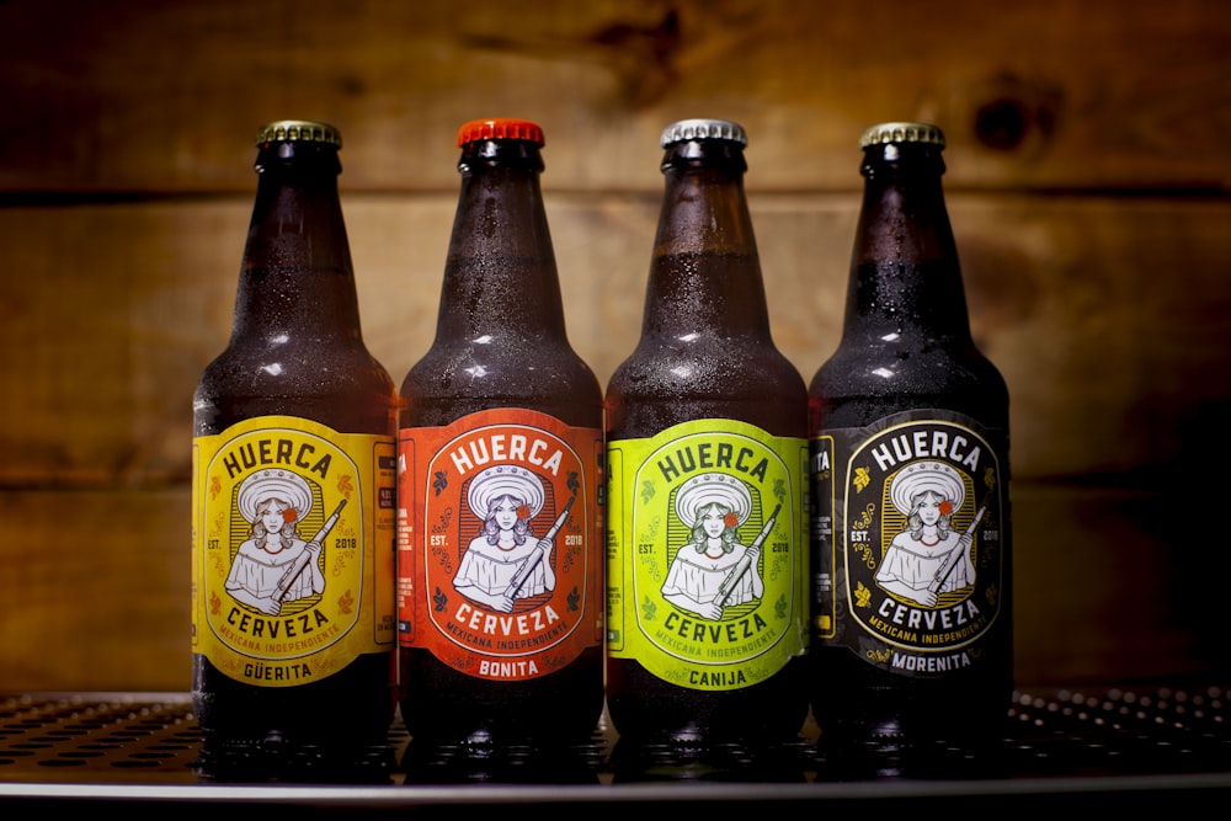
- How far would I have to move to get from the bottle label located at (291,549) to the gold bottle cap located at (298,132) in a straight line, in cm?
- The distance from the bottle label located at (291,549) to the gold bottle cap located at (298,132) is 14.4 cm.
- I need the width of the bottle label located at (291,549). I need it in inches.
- From the image, the width of the bottle label located at (291,549) is estimated at 2.6 in.
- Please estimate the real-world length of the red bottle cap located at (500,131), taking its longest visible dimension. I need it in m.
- Based on the photo, the length of the red bottle cap located at (500,131) is estimated at 0.029 m.
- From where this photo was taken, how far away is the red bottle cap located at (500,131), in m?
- The red bottle cap located at (500,131) appears at a camera distance of 0.652 m.
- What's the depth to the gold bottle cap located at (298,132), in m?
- The gold bottle cap located at (298,132) sits 0.653 m from the camera.
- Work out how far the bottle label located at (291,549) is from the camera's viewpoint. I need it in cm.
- The bottle label located at (291,549) lies at roughly 63.0 cm from the camera.
